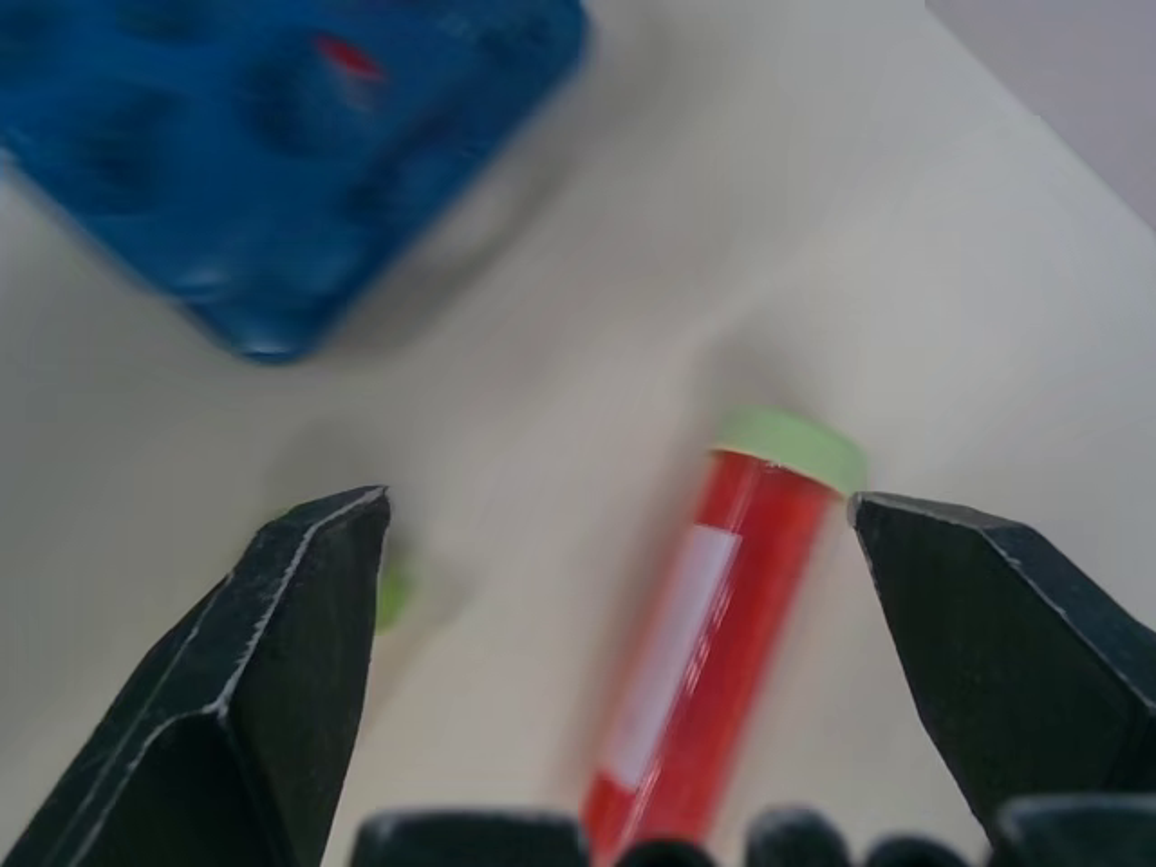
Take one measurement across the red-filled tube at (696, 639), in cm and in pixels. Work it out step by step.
Real size ≈ 2.8 cm
Edge pixels: (651, 619), (762, 668)
Size in pixels = √((762 - 651)² + (668 - 619)²) = 121 px
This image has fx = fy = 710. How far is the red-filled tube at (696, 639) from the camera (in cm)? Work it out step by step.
Depth = focal length × real size / size in pixels = 710 × 2.8 / 121 = 16.4 cm
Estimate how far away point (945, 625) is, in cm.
8.0
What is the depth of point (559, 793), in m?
0.17
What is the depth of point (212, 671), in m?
0.06
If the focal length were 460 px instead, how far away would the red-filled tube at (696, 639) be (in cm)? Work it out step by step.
Depth = focal length × real size / size in pixels = 460 × 2.8 / 121 = 10.6 cm
